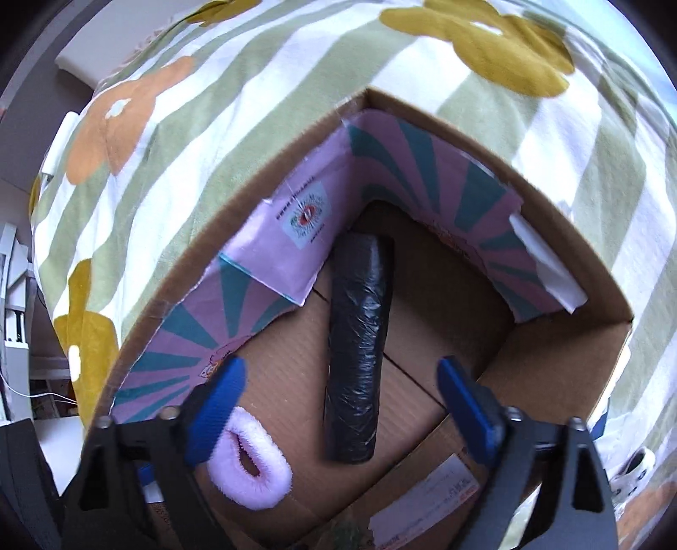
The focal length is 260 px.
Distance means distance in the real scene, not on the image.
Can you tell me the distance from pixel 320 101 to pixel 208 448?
26.0 cm

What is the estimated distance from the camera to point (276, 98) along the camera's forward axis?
0.202 metres

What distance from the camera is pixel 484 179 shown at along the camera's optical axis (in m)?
0.087

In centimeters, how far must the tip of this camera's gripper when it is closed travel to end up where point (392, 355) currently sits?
5.0

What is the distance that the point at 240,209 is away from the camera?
0.095 metres

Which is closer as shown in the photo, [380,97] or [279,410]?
[380,97]

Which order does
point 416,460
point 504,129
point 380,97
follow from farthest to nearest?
point 504,129 → point 416,460 → point 380,97

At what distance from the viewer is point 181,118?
0.212m

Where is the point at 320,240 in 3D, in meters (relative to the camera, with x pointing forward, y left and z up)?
(0.154, 0.011, 0.029)

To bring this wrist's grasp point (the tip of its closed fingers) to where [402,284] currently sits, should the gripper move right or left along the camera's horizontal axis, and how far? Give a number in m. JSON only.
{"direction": "right", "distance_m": 0.041}

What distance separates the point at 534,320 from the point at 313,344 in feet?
0.485

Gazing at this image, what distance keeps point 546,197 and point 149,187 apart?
329mm

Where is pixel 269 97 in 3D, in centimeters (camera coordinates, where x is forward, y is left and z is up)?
(20.4, 7.0, 19.5)

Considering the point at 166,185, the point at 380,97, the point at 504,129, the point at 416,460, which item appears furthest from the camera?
the point at 166,185

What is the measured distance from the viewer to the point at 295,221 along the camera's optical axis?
0.121 metres

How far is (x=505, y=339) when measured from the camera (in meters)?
0.146

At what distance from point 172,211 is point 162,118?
14.0 cm

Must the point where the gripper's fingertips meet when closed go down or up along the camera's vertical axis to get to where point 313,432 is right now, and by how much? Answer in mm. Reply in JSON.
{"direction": "down", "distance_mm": 68}

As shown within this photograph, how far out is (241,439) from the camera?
140mm

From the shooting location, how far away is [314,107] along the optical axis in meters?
0.192

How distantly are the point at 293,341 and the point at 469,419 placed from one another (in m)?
0.132

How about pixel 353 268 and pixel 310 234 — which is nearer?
pixel 310 234

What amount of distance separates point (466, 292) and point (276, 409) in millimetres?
158

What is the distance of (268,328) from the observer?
184 mm

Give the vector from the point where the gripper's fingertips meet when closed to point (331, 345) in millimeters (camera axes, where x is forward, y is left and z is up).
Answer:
(31, 6, 1)

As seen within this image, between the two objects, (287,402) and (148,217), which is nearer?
(287,402)

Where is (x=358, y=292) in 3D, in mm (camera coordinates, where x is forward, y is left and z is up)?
(158, -12, -2)
